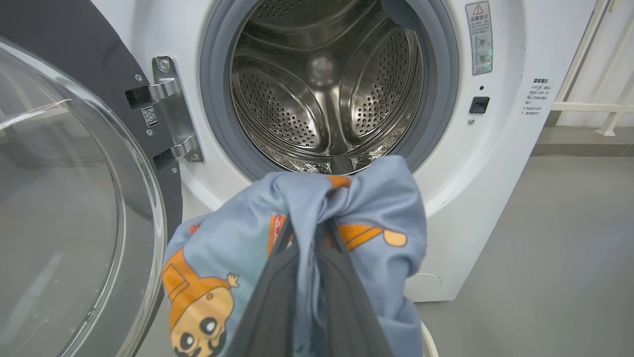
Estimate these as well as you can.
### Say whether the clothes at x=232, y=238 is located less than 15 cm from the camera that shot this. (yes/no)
yes

